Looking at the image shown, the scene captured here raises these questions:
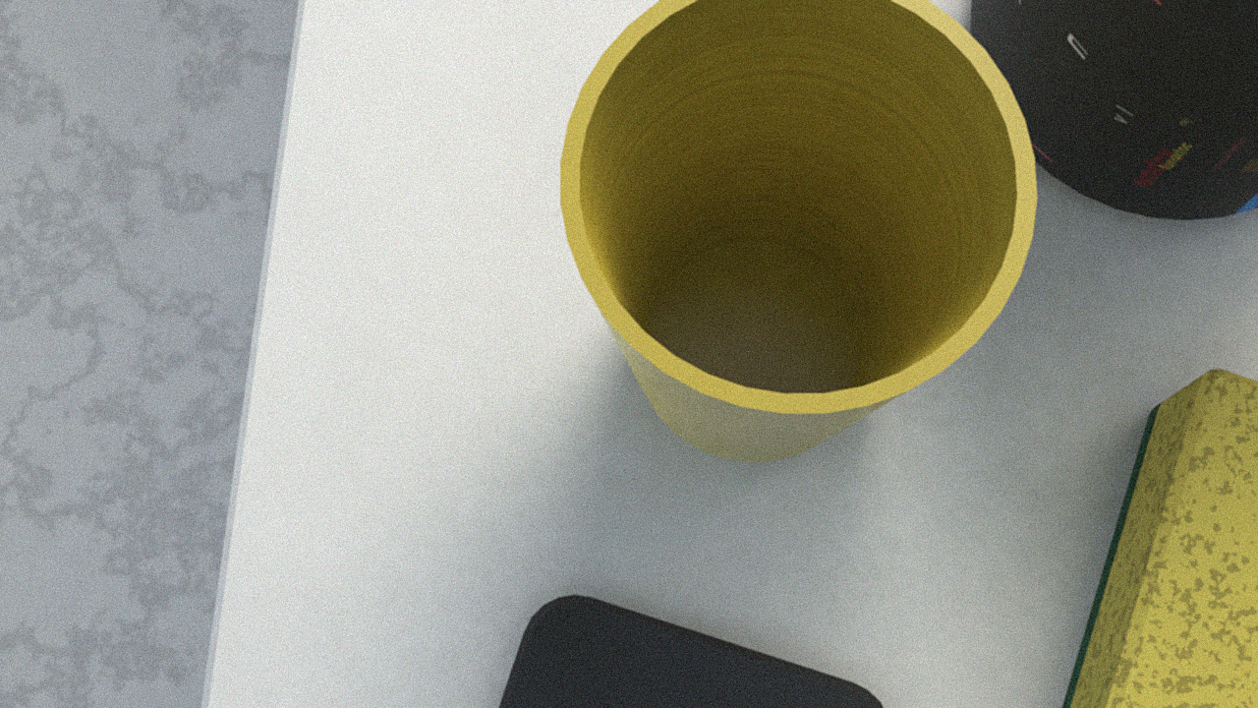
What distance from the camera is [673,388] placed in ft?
0.852

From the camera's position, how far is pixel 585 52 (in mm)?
371

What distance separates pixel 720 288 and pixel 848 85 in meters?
0.077

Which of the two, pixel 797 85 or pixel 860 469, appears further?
pixel 860 469

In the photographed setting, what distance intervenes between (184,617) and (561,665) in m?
0.820

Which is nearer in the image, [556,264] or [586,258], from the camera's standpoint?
[586,258]

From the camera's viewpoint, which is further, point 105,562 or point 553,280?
point 105,562

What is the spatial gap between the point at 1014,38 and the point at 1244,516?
0.104 metres

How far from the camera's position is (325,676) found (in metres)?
0.340

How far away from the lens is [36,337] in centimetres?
113.9

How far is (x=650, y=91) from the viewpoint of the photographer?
0.901 ft

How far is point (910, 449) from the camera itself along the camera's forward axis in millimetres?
350

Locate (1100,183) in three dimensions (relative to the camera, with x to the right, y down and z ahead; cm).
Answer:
(9.9, -3.6, 34.7)

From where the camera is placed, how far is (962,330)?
0.806ft

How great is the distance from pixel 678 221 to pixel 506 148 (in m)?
0.054

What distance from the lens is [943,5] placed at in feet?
1.224

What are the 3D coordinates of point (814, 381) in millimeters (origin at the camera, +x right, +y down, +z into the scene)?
(39, 6, 349)
